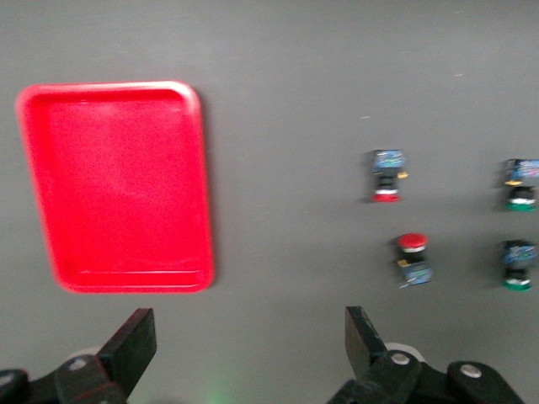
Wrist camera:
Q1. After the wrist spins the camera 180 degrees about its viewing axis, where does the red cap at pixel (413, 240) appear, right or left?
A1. left

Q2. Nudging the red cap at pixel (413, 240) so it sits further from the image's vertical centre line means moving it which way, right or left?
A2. right

